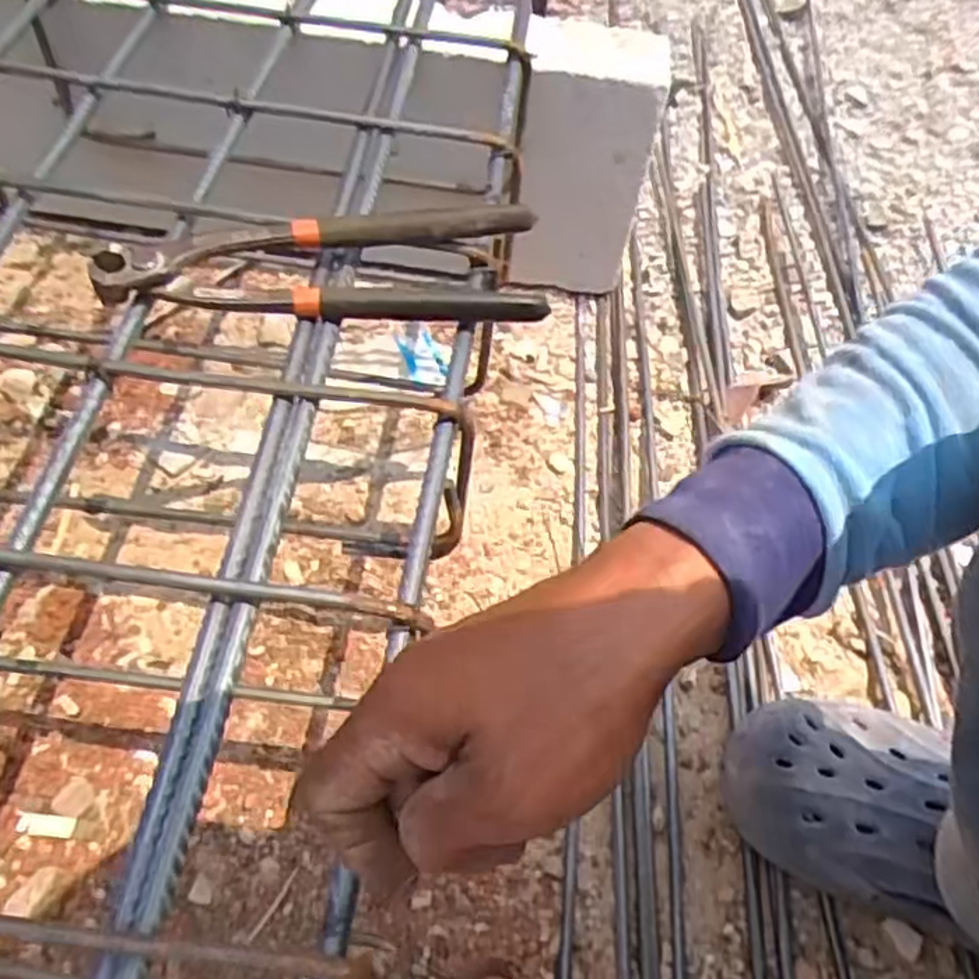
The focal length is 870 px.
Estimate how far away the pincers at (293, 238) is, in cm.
44.4
